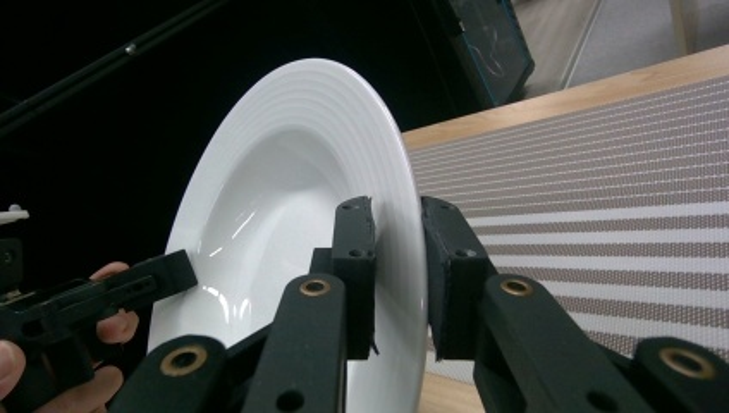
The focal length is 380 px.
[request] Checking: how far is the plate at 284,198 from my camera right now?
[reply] It's about 8.0 in away.
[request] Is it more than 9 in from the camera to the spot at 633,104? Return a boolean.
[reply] true
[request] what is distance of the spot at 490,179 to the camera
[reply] Estimated at 15.1 in.
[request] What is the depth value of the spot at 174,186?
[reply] The spot at 174,186 sits about 43.4 in away.
